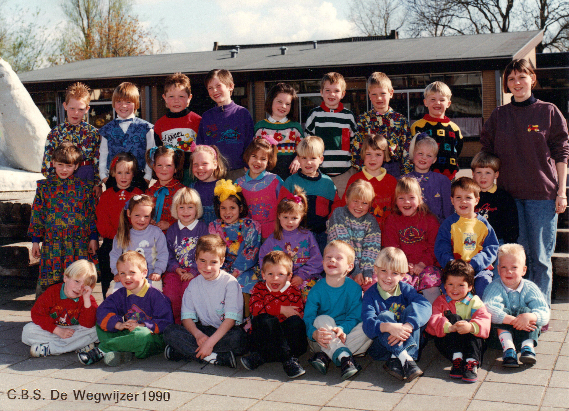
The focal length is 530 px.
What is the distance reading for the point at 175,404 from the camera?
3221 mm

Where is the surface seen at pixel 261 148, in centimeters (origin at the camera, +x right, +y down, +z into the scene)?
(-22, -53, 494)

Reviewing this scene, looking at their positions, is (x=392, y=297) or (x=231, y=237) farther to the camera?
(x=231, y=237)

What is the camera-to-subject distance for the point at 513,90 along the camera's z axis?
4.77 metres

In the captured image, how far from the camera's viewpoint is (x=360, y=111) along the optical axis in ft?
60.2

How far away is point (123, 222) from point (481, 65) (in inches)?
546

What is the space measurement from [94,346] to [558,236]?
17.0ft

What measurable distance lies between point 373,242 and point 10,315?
3.72 meters

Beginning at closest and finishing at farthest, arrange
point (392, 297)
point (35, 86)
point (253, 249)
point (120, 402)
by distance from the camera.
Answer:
1. point (120, 402)
2. point (392, 297)
3. point (253, 249)
4. point (35, 86)

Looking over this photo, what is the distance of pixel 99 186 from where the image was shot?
18.1 feet

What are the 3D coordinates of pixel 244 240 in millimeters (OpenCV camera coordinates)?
(-363, 318, 4762)

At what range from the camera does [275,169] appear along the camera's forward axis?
550cm

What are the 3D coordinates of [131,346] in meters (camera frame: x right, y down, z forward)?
(-1.17, 1.08, 4.04)

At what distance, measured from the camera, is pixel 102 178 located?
538cm

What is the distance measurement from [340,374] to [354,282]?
0.74m

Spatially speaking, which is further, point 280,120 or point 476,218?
point 280,120

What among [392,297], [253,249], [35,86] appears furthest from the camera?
[35,86]

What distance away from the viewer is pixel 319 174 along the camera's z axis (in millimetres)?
5023

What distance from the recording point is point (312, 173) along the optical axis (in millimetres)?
4938

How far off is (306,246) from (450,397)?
1.77m

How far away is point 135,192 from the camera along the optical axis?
206 inches

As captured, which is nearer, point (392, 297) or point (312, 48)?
point (392, 297)

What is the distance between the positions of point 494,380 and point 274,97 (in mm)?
3304
